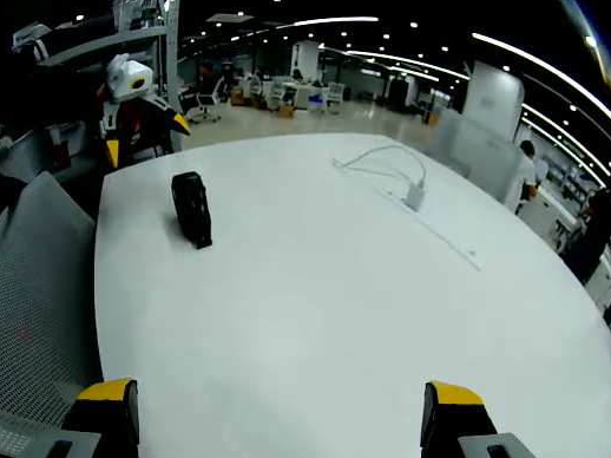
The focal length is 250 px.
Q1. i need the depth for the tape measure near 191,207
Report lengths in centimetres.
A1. Around 33.0 centimetres

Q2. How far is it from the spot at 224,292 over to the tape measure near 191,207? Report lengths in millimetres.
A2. Around 138 millimetres

